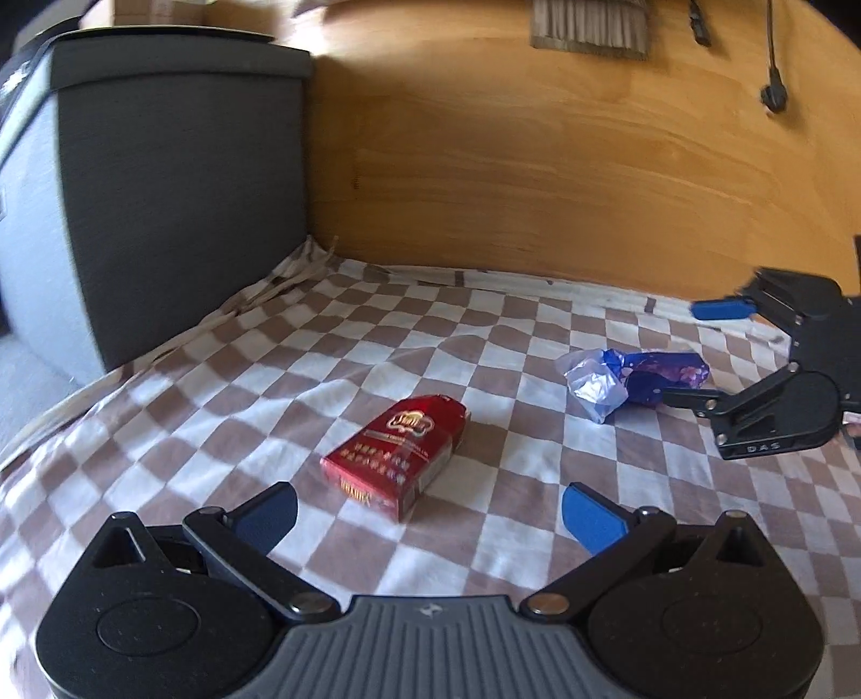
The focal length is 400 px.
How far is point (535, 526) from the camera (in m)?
0.208
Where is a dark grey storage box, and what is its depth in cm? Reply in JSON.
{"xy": [162, 188], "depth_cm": 28.3}
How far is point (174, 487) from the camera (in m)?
0.216
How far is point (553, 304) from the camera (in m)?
0.443
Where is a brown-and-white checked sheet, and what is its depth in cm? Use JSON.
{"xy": [377, 344], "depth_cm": 37.7}
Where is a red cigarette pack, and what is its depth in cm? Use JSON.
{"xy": [397, 456], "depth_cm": 22.0}
